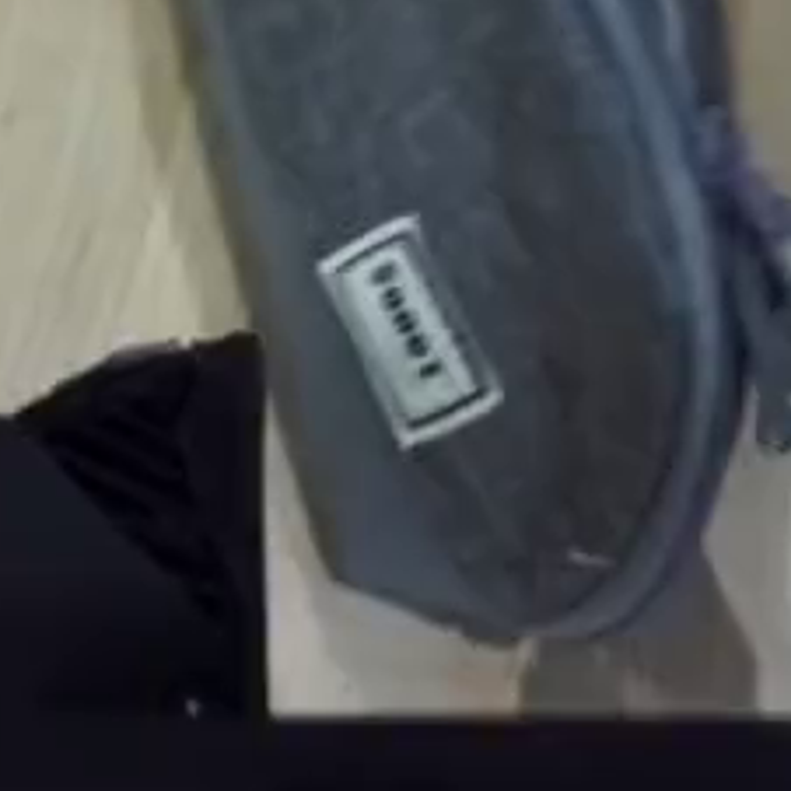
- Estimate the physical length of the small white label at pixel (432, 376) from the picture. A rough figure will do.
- approximately 4cm
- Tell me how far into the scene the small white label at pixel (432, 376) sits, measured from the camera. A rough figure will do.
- approximately 22cm
